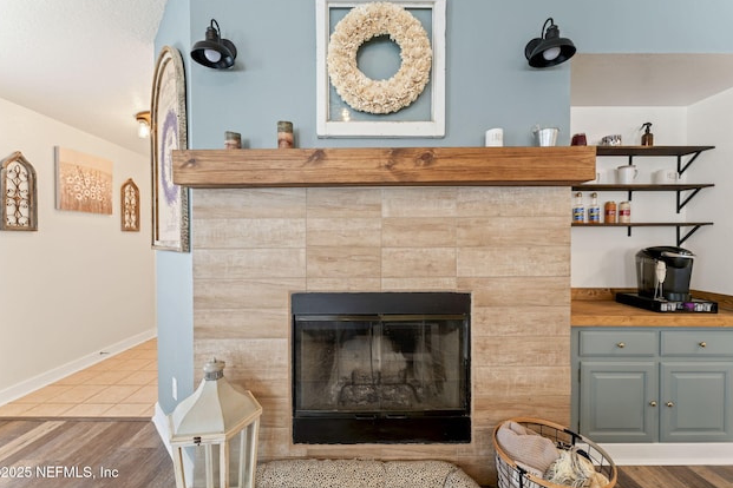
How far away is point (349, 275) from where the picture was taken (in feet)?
5.81

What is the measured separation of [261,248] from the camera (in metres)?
1.76

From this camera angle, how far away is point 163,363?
2.26 m

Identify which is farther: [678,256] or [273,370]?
[678,256]

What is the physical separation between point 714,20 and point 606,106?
0.70m

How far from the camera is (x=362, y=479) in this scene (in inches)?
63.3

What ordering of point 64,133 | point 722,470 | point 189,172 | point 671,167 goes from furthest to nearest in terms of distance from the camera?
point 64,133 → point 671,167 → point 722,470 → point 189,172

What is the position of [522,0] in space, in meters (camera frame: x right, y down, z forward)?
(0.80, -1.25, 1.76)

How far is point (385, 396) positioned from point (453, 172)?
1207 millimetres

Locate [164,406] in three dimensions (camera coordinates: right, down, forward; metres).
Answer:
(-1.36, 1.10, 2.31)

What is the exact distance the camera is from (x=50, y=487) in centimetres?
187

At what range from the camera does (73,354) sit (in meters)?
3.48

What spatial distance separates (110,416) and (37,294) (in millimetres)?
1494

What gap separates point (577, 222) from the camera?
2364 mm

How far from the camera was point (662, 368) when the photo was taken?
1972 mm

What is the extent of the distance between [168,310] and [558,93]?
101 inches

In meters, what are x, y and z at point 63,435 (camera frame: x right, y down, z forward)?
(-2.07, 1.31, 2.34)

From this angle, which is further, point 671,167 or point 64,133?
point 64,133

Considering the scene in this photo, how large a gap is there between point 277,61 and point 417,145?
82 cm

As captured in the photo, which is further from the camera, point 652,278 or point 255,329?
point 652,278

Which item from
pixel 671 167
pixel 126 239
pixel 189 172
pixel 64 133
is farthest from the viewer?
pixel 126 239

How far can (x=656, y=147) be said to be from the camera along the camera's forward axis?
229 cm

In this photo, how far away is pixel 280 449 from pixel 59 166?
11.5 ft
